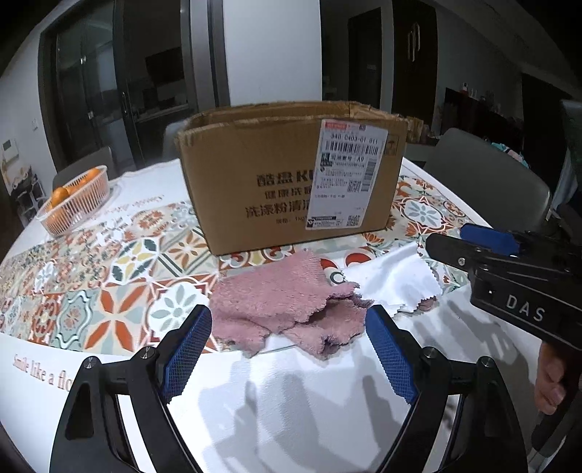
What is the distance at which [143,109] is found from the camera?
2511mm

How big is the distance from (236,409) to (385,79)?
2.888m

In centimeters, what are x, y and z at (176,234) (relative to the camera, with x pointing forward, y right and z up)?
(29.7, -16.2, 1.9)

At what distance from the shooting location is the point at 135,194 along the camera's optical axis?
42.1cm

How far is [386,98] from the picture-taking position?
1970mm

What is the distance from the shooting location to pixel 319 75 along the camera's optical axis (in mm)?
1091

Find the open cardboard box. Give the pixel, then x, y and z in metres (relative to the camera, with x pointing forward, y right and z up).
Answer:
(291, 175), at (0.204, 0.003, 0.068)

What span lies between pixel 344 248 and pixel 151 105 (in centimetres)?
389.6

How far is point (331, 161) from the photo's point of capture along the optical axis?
0.659ft

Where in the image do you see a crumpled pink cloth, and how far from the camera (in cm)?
(287,306), 16.7 cm

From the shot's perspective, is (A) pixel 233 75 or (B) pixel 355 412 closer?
(B) pixel 355 412

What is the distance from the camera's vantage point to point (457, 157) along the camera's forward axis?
15.76 inches

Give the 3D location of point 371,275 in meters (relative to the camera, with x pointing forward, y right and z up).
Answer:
(0.212, 0.083, -0.028)

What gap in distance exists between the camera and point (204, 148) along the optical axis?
0.552ft

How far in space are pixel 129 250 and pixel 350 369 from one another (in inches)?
12.78

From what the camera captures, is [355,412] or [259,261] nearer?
[355,412]

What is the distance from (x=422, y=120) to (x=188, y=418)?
261.2 centimetres

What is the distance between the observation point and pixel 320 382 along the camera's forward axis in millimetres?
150

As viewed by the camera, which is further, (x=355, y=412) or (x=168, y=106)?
(x=168, y=106)
